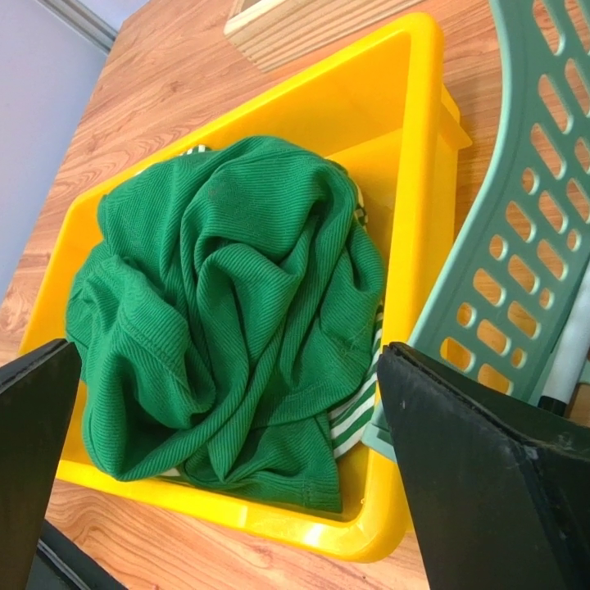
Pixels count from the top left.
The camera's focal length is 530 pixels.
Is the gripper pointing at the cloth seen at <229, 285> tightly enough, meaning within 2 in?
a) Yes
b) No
b
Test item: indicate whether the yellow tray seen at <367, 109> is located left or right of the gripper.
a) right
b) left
a
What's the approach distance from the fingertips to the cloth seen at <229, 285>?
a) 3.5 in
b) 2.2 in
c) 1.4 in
a
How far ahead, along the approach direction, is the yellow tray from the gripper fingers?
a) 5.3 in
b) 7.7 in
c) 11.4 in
b
